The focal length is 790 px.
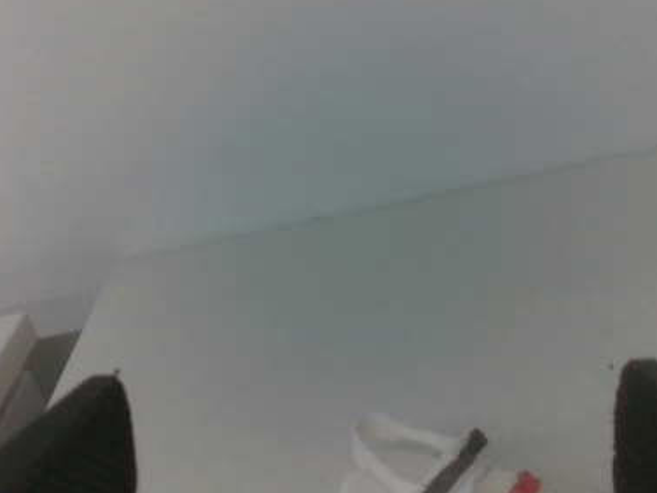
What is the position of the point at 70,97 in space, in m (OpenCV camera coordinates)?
(-0.194, -0.113, 0.604)

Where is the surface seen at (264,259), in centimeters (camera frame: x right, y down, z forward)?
(-4.9, 1.0, 61.5)

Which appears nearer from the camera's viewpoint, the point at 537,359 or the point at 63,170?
the point at 537,359

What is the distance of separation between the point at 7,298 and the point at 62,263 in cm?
6.0

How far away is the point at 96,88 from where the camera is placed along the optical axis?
0.601m

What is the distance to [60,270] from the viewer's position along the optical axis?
67.3 cm

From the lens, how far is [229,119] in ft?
2.011

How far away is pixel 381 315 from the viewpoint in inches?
19.70

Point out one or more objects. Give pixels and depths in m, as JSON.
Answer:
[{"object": "shoe", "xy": [462, 486], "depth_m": 0.336}]

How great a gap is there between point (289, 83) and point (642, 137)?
285 mm

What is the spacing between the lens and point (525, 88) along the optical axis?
0.603 meters

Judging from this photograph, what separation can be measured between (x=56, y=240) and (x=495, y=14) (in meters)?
0.393

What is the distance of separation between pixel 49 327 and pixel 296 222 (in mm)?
237

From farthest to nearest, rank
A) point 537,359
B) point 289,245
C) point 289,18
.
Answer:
point 289,245, point 289,18, point 537,359

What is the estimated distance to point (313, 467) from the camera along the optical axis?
38.9 centimetres

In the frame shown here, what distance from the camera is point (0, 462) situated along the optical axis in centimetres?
9.2

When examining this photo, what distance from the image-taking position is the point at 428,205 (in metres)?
0.633

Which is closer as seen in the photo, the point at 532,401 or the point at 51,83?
the point at 532,401
